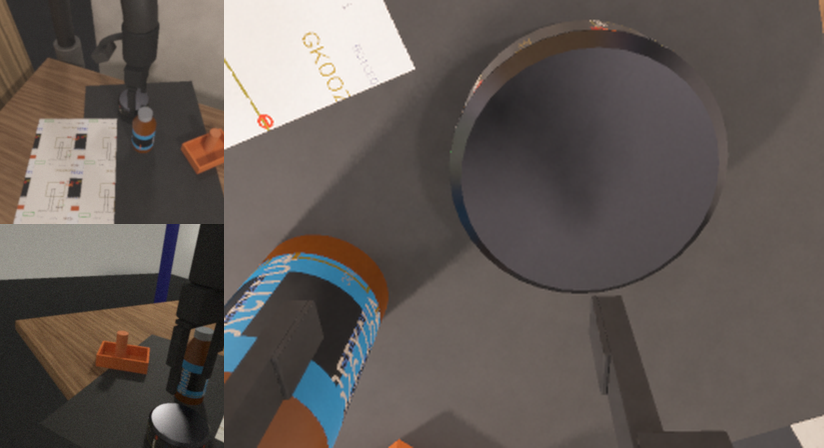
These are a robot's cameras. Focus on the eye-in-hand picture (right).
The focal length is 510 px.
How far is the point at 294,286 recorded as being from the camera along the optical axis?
0.169 metres

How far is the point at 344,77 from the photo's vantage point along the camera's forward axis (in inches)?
6.87

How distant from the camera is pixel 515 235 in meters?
0.162

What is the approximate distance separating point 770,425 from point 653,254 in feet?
0.483

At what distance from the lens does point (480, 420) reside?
247 millimetres

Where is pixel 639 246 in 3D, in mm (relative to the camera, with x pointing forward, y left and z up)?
(164, -37, -7)

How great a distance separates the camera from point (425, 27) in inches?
6.63

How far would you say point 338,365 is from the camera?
0.157m

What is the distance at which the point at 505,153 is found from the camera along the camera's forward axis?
150 mm

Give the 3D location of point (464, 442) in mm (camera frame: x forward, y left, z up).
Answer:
(253, 30, -111)

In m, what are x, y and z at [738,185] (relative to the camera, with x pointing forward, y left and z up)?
(0.193, -0.080, 0.014)

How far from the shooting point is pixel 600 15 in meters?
0.167

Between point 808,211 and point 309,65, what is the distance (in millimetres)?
189

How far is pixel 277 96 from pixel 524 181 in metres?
0.092

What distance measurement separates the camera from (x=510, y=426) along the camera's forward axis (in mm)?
249
